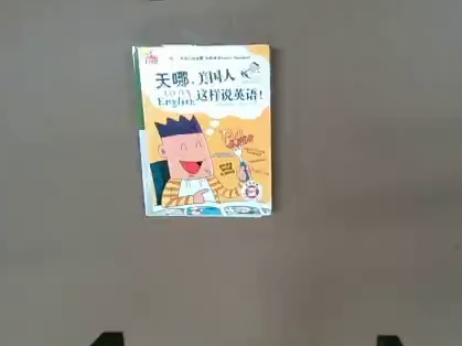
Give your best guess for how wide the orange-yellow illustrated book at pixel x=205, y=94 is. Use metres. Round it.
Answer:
0.18 m
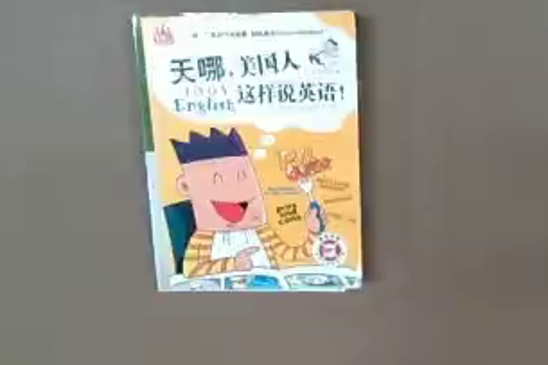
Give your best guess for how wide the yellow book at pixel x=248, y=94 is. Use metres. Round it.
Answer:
0.18 m
